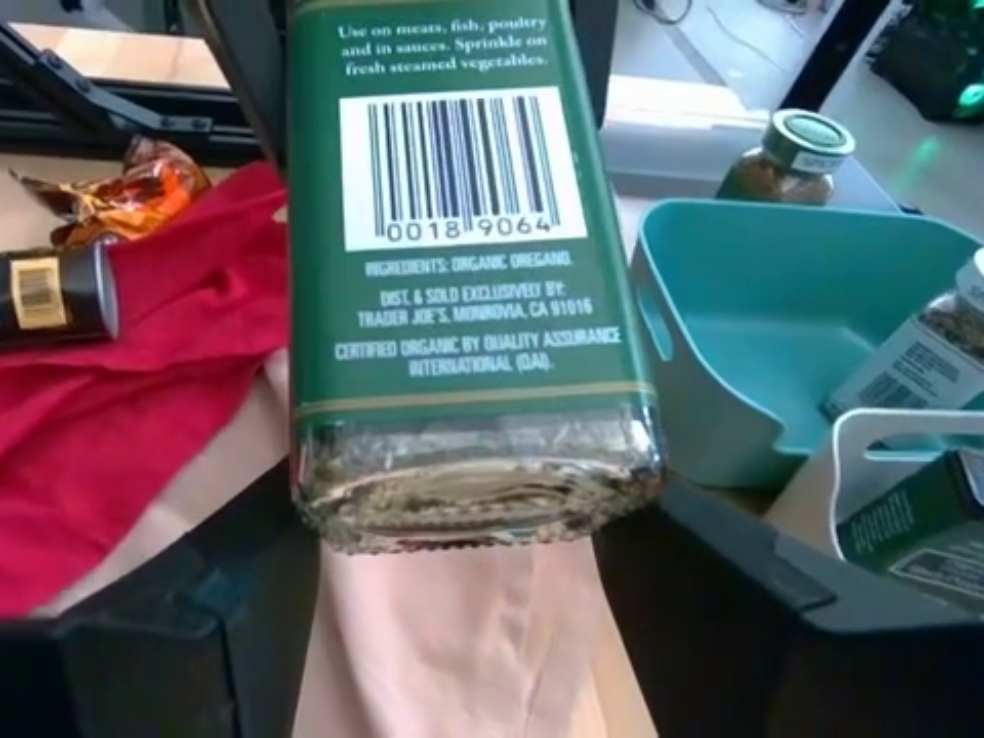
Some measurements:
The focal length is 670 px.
The green-capped jar at x=784, y=171 appears at a camera distance of 14.0 in.
Edge to edge, the green-capped jar at x=784, y=171 spans 1.9 in.
